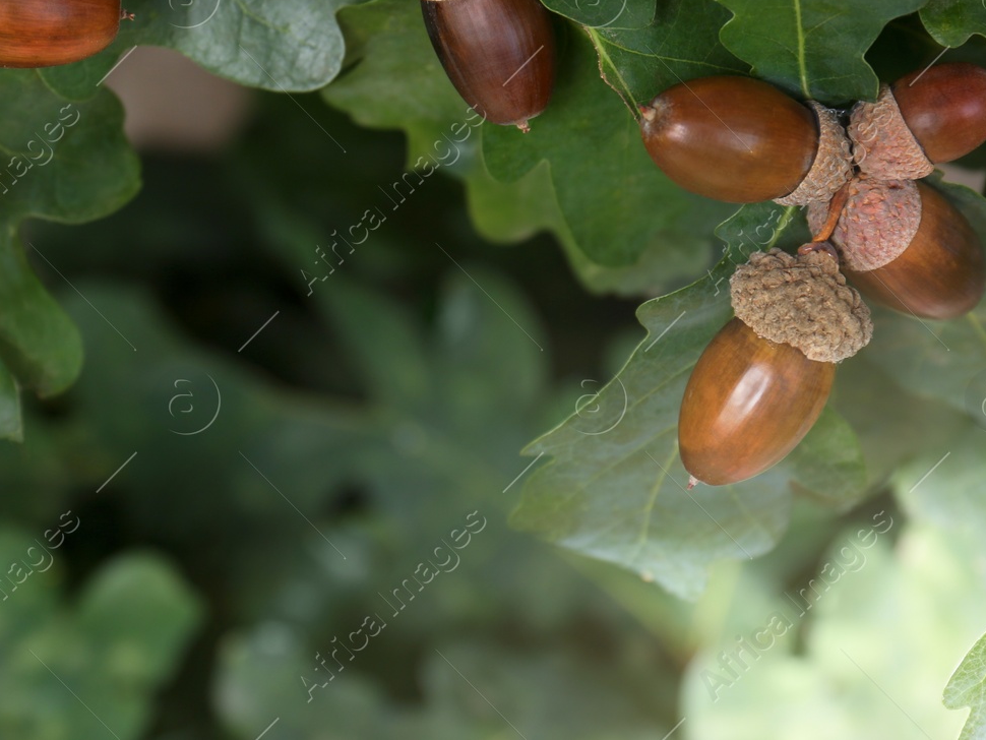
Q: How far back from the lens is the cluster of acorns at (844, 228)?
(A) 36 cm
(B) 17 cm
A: B
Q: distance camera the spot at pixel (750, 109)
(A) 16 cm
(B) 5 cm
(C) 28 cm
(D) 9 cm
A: A
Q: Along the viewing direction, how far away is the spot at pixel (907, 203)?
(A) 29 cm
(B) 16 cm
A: B
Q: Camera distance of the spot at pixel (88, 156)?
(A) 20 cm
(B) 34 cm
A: A
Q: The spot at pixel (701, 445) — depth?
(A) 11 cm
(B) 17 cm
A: B
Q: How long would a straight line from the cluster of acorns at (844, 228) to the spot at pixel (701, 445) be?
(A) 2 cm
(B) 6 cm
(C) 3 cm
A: C
